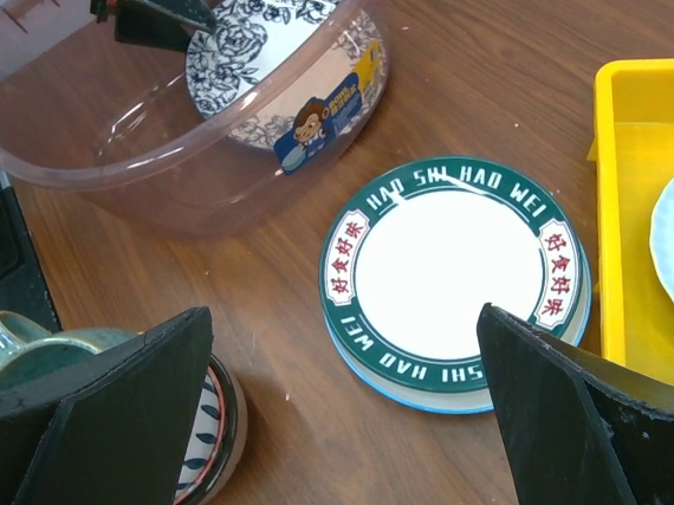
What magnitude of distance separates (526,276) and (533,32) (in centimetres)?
29.6

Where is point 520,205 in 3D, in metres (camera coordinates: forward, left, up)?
(0.373, -0.149, 0.038)

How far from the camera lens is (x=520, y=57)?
0.481 meters

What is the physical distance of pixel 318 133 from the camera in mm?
413

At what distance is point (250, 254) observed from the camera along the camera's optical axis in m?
0.457

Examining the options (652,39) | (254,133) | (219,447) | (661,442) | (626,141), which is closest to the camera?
(661,442)

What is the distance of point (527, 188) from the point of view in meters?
0.372

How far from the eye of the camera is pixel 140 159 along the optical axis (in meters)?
0.317

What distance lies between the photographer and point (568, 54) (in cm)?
46.8

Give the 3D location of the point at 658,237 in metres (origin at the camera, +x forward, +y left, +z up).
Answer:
(0.330, -0.233, 0.011)

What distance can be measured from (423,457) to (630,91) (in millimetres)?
344

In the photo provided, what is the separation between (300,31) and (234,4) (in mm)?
91

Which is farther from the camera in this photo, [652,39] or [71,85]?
[71,85]

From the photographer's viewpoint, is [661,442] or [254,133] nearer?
[661,442]

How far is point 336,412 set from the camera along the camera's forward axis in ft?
1.222

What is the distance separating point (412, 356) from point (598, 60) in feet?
1.163

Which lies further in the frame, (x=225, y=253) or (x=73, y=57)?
(x=73, y=57)

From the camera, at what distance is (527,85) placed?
1.518 ft

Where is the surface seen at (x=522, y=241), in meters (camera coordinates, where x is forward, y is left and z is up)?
(0.364, -0.146, 0.008)

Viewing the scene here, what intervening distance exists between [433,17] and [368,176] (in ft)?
0.738

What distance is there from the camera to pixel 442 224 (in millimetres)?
391

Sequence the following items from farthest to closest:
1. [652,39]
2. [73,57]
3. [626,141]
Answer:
[73,57] > [652,39] > [626,141]

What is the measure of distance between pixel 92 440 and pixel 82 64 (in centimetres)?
55.2
